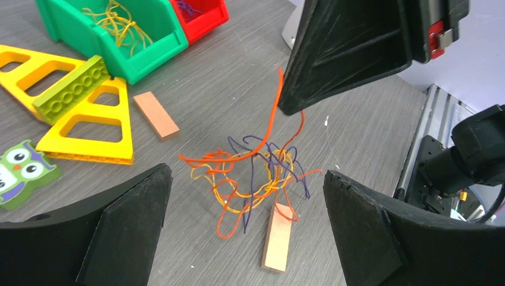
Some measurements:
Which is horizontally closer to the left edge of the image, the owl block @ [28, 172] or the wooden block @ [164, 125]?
the owl block

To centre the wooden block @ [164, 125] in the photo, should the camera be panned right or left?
left

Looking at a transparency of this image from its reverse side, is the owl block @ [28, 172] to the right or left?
right

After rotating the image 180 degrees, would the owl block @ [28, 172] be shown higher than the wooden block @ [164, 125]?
yes

